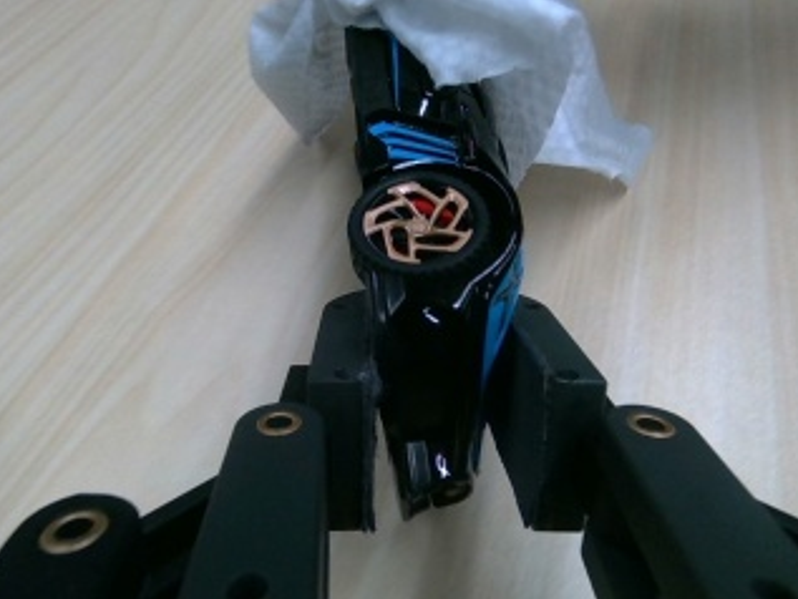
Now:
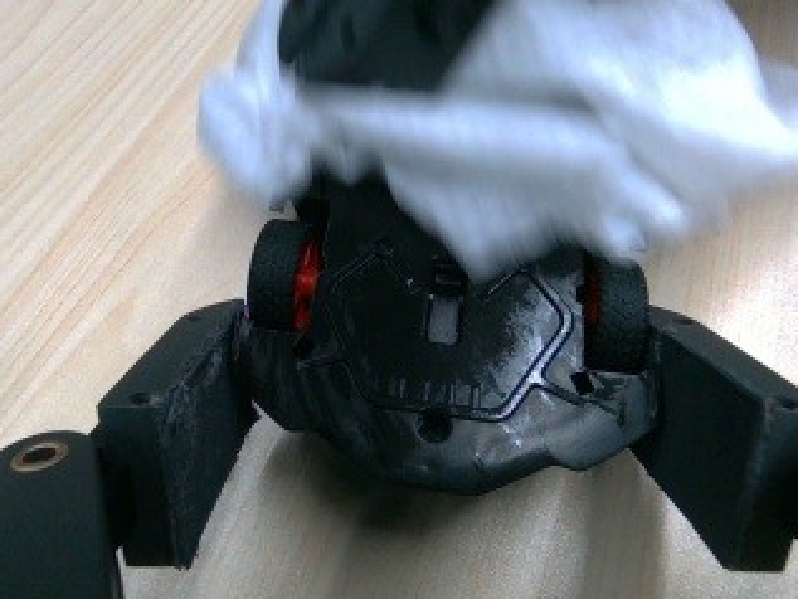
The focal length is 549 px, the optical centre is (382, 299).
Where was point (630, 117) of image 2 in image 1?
moved
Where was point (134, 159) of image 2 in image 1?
[148, 245]
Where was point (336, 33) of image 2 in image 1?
moved
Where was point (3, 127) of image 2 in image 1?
[20, 211]
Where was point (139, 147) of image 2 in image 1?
[152, 233]
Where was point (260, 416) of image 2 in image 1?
hidden
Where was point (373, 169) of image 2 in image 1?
moved
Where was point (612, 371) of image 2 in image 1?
moved
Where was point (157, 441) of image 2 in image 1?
on the gripper
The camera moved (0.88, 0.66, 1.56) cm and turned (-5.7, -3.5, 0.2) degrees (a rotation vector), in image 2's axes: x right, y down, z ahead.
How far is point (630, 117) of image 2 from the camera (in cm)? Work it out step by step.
Same point in image 1: it moved, so can't triangulate
Estimated depth ≈ 6.8 cm
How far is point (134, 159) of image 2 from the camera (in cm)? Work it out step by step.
Same point in image 1: (148, 245)
Lens distortion: small
Without the rotation = (148, 245) rotated by (5.7, 3.5, -0.2) degrees = (183, 192)
Disparity in x = 183 − 134 = 49 px
Pixels from centre = 183 − 382 = -199 px
Depth = (focal length × move right − pixels from centre × move ahead) ÷ disparity = (549 × 0.88 − (-199) × 1.56) ÷ 49 = (483.12 − (-310.44)) ÷ 49 = 793.56 ÷ 49 = 16.2 cm
